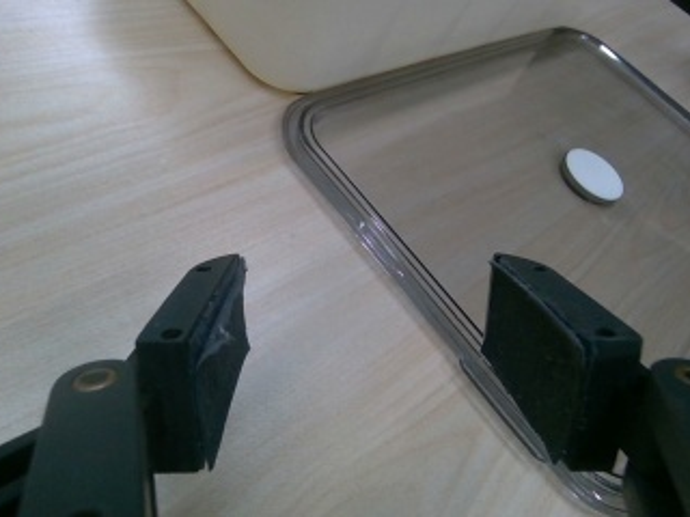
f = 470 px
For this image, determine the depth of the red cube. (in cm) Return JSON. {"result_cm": null}
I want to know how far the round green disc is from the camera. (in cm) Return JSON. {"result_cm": null}
